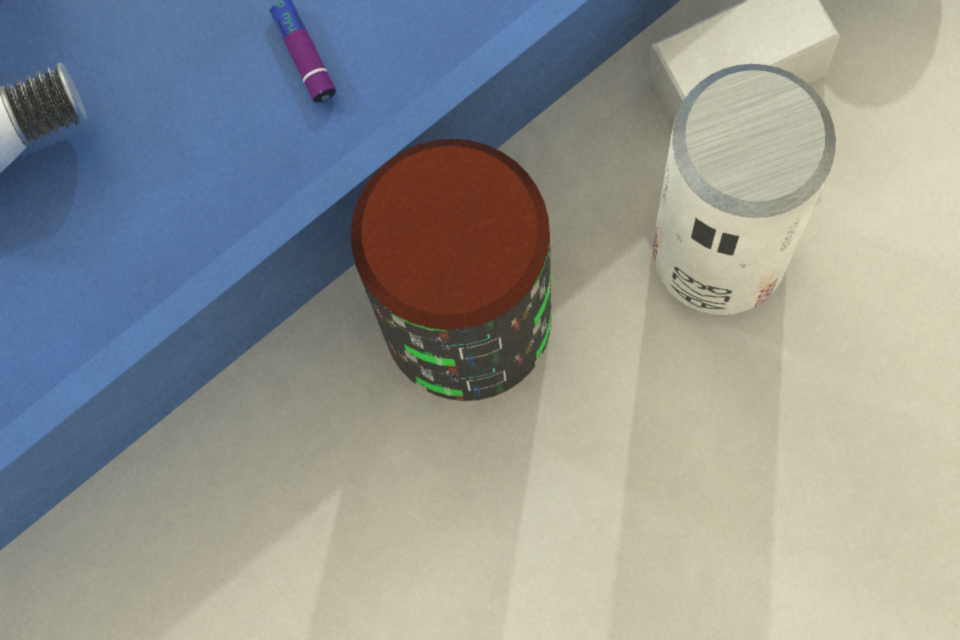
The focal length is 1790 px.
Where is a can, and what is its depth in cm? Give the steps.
Location: (740, 186)
Endpoints: (668, 158), (807, 219)
Apparent size = √((807 - 668)² + (219 - 158)²) = 152 px
Real size ≈ 5.2 cm
Distance from the camera = focal length · real size / apparent size = 1790 · 5.2 / 152 = 61.2 cm
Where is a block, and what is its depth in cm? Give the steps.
Location: (740, 41)
Endpoints: (648, 85), (832, 23)
Apparent size = √((832 - 648)² + (85 - 23)²) = 194 px
Real size ≈ 7.7 cm
Distance from the camera = focal length · real size / apparent size = 1790 · 7.7 / 194 = 71.0 cm
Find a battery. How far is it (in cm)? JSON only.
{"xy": [302, 51], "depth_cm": 72.5}
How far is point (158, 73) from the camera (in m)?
0.74
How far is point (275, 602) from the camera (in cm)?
68.4
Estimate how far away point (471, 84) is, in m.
0.65
